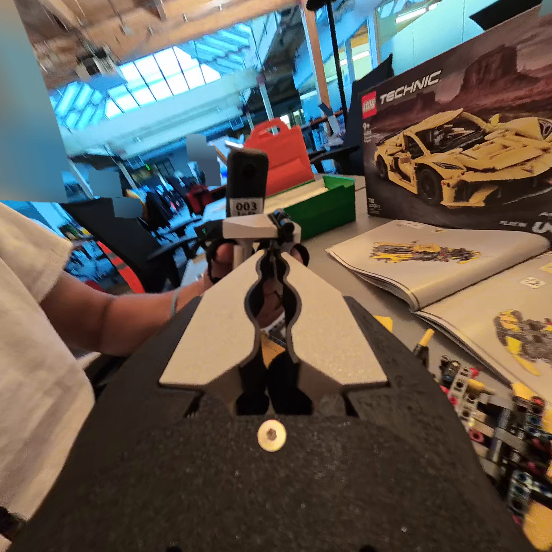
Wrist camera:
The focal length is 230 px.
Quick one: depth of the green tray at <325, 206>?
roughly 56.8 centimetres
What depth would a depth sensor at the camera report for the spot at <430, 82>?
roughly 36.1 centimetres
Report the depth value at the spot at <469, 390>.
roughly 18.3 centimetres
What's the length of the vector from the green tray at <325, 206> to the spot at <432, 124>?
roughly 24.4 centimetres
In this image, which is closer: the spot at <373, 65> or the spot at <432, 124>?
the spot at <432, 124>
